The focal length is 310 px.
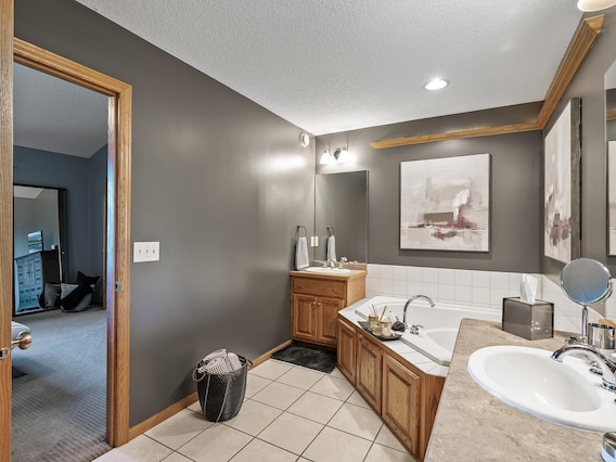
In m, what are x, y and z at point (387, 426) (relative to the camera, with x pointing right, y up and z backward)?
(0.54, -1.33, -2.11)

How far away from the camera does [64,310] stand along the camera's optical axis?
4826 mm

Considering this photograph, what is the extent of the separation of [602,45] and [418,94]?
1.33 m

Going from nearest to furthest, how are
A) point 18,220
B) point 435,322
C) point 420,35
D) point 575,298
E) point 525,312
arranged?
point 575,298 < point 525,312 < point 420,35 < point 435,322 < point 18,220

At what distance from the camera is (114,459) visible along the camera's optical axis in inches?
69.7

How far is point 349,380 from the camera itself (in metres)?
2.73

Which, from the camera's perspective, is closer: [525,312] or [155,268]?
[525,312]

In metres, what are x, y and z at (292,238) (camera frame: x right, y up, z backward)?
(-0.19, -0.08, -3.66)

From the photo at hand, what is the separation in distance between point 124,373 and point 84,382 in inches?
48.5

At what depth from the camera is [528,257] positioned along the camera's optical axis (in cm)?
300

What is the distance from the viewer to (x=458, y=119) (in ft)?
10.7

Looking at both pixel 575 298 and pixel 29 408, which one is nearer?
pixel 575 298

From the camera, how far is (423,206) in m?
3.40

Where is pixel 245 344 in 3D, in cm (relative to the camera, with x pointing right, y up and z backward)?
(-58, -106, -291)

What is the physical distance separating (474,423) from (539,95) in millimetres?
3060

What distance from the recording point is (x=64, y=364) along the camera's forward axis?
3.01m

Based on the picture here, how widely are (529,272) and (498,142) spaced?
1.30 meters

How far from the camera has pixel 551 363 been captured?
1266 mm

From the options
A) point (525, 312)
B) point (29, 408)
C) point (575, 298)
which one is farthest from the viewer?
point (29, 408)

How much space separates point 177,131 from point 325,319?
230 centimetres

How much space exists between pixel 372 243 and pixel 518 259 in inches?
57.4

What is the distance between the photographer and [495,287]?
10.2ft

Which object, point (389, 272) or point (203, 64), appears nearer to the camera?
point (203, 64)
